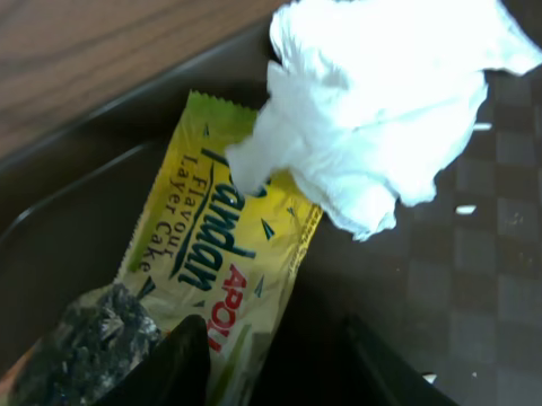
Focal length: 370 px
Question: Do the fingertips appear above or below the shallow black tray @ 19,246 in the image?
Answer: Below.

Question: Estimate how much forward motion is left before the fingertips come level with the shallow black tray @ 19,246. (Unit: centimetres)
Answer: 3.4 cm.

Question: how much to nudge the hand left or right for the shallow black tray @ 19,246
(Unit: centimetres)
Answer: Left: 8.6 cm.

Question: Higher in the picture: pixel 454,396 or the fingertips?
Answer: The fingertips.

